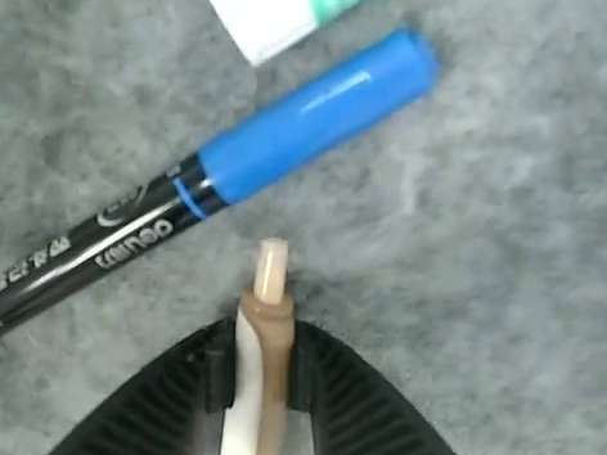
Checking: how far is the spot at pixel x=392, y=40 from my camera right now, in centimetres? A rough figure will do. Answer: 9 cm.
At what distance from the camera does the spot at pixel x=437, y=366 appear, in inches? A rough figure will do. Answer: 5 in.
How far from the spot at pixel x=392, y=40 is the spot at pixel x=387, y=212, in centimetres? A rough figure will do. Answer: 3 cm.
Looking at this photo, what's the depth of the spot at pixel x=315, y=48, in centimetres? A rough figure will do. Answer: 10 cm.
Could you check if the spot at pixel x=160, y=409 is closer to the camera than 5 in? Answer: Yes.
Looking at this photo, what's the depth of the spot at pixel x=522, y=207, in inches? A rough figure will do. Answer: 4 in.
